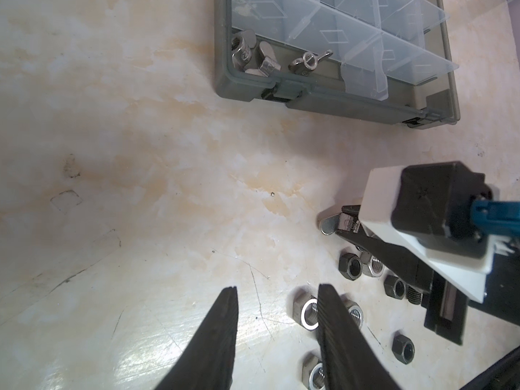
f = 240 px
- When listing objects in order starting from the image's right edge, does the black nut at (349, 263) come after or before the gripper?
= before
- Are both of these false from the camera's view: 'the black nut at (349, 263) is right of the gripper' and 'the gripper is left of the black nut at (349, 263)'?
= no
